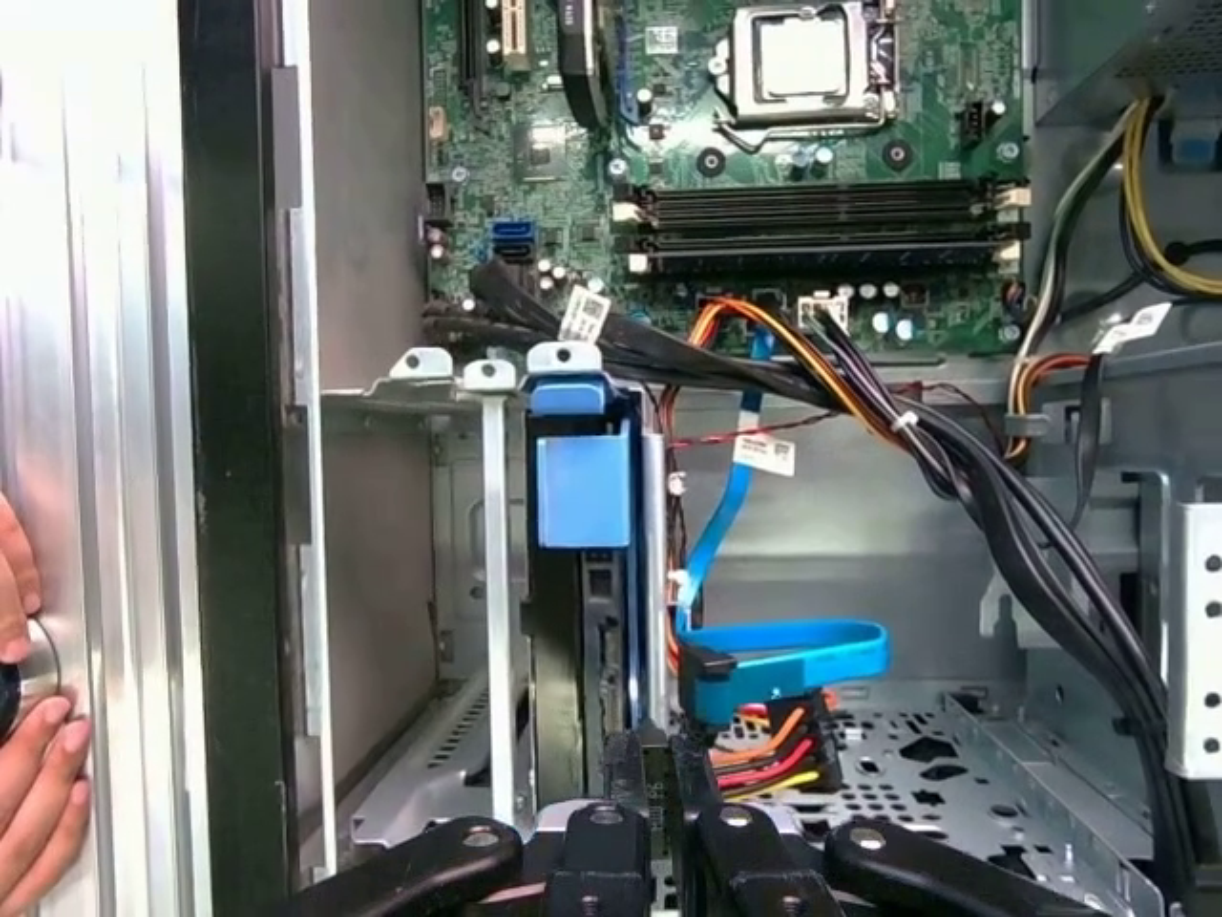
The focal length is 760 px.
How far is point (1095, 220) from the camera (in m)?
0.303
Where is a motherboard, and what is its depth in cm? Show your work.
Pixel: (808, 157)
Endpoints: (428, 178), (1024, 178)
Span in pixels = 1024 - 428 = 596 px
Physical span ≈ 24.1 cm
Distance from the camera = focal length × physical span / span in pixels = 760 × 24.1 / 596 = 30.7 cm
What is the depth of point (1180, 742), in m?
0.165
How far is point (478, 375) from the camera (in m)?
0.178
